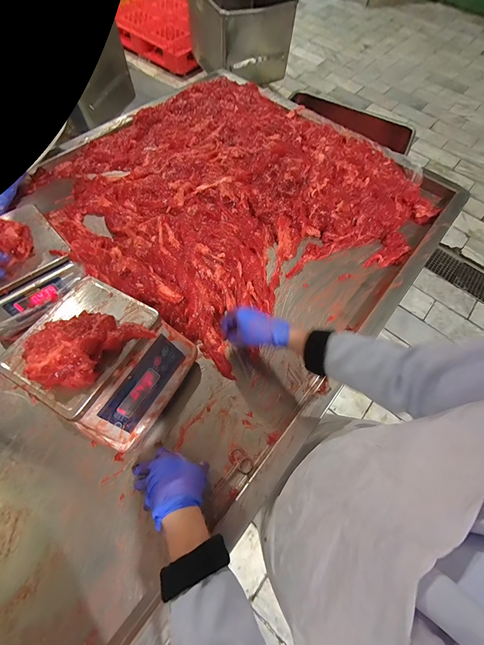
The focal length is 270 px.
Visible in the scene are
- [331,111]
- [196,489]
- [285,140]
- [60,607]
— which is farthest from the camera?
[331,111]

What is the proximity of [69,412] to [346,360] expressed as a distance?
41.2 centimetres

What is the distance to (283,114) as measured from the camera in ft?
3.094

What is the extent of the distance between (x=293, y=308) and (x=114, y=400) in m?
0.436

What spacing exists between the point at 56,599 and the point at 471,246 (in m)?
2.495

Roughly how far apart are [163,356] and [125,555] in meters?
0.322

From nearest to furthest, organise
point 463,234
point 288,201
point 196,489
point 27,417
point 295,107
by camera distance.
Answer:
1. point 196,489
2. point 27,417
3. point 288,201
4. point 295,107
5. point 463,234

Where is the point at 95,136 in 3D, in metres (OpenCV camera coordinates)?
(-0.461, -0.585, 0.851)

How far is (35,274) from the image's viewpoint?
561 millimetres

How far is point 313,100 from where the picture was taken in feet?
4.571

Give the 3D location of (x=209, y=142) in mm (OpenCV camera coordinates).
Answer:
(-104, -579, 869)

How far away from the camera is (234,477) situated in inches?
18.95

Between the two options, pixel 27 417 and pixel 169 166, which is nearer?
pixel 27 417

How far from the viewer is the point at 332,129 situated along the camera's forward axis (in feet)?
2.971

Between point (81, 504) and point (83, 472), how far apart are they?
0.049 meters

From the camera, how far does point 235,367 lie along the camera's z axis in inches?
23.18

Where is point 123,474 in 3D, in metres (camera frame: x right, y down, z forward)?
(-0.212, 0.272, 0.485)

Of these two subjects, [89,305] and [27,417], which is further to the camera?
[27,417]

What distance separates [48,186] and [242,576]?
4.891 ft

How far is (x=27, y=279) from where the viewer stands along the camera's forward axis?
1.816ft

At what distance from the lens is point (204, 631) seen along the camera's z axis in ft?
0.876

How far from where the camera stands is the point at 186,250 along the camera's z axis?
645 mm

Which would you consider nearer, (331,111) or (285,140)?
(285,140)
